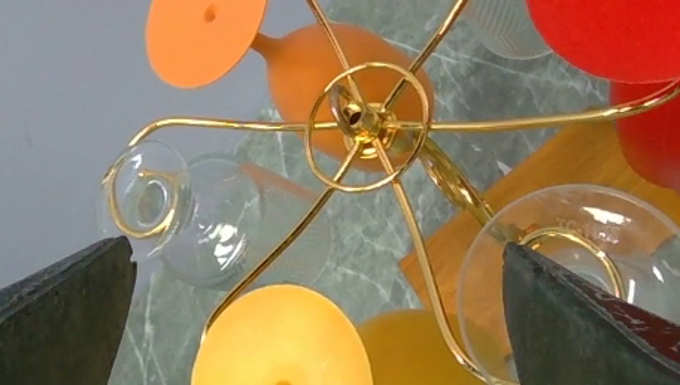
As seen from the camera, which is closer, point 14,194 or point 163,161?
point 163,161

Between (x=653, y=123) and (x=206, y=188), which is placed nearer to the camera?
(x=653, y=123)

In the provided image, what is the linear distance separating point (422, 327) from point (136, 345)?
0.517 metres

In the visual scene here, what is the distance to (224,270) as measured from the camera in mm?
319

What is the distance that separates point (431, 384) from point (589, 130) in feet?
1.007

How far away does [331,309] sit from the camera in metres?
0.224

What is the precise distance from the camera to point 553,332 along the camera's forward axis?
114 mm

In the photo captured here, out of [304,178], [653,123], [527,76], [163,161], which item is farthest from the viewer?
[304,178]

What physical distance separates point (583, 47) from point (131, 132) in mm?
542

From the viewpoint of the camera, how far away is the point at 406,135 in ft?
0.874

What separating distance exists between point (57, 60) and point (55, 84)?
0.88 inches

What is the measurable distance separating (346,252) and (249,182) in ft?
1.025

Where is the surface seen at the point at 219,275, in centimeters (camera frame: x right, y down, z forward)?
(-5.9, 4.1, 31.8)

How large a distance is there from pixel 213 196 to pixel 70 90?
0.332 meters

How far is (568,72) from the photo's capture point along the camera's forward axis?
55.7 centimetres

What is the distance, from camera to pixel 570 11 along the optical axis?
0.182 m

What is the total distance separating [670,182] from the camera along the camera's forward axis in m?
0.285

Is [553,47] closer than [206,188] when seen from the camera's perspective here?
Yes

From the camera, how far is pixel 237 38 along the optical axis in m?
0.287

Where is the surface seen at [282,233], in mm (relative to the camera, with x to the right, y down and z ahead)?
(-29, 21, 330)

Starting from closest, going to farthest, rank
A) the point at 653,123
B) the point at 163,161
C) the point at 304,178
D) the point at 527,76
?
the point at 653,123, the point at 163,161, the point at 527,76, the point at 304,178

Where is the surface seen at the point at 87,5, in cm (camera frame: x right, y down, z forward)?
(-21.7, -16.0, 54.6)

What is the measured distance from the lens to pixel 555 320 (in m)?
0.112
